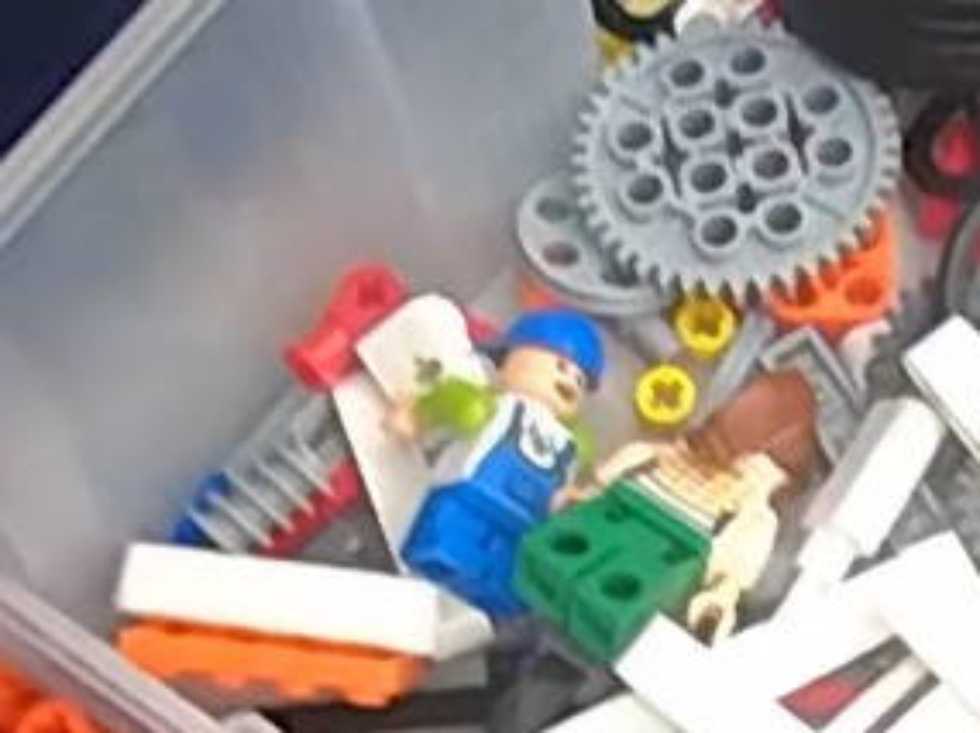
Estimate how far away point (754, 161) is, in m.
0.24
